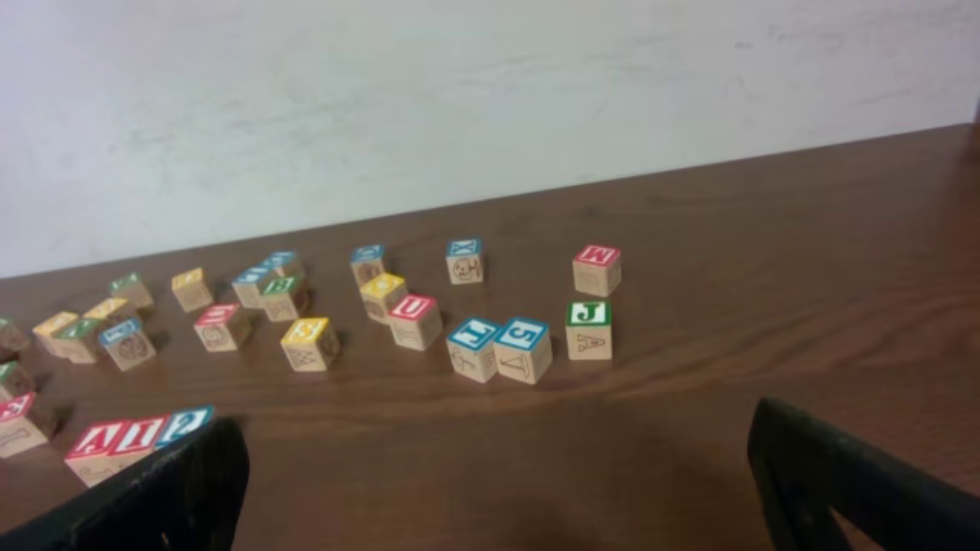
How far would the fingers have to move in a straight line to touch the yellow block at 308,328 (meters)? approximately 0.325 metres
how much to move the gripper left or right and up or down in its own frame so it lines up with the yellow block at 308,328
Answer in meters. 0.140 metres to the left / 0.129 metres down
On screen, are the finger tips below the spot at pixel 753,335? yes
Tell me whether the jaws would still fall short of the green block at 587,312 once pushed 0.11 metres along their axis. yes
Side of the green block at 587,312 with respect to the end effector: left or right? right
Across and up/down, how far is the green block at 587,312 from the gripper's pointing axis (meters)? 0.069 metres to the right / 0.098 metres down
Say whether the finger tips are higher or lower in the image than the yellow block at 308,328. lower
